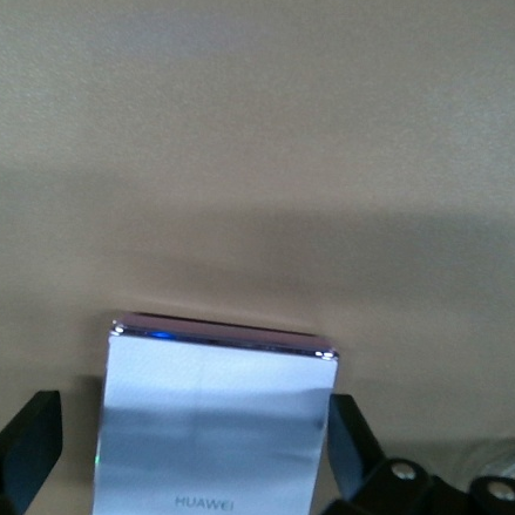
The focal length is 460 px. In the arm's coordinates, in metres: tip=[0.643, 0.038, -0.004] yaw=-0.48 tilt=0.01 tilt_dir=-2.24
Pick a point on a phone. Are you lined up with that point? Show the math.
Phone: at (215, 426)
Spot straight below the gripper: (199, 405)
Offset right in the picture ≈ 0.006 m
Offset up in the picture ≈ 0.000 m
Picture right, in the arm's axes = (cos(yaw), sin(yaw)) = (cos(-0.48), sin(-0.48)) = (0.887, -0.462)
Picture up, in the arm's axes = (-sin(yaw), cos(yaw)) = (0.462, 0.887)
Move = offset right × picture right + offset up × picture up = 0.006 × (0.887, -0.462) + 0.000 × (0.462, 0.887) = (0.005, -0.003) m
Target = tip + move = (0.643, 0.038) + (0.005, -0.003) = (0.648, 0.035) m
Length of the move = √(0.005² + (-0.003)²) = 0.006 m
Lined up (within 0.02 m)? 0.006 < 0.02, so yes
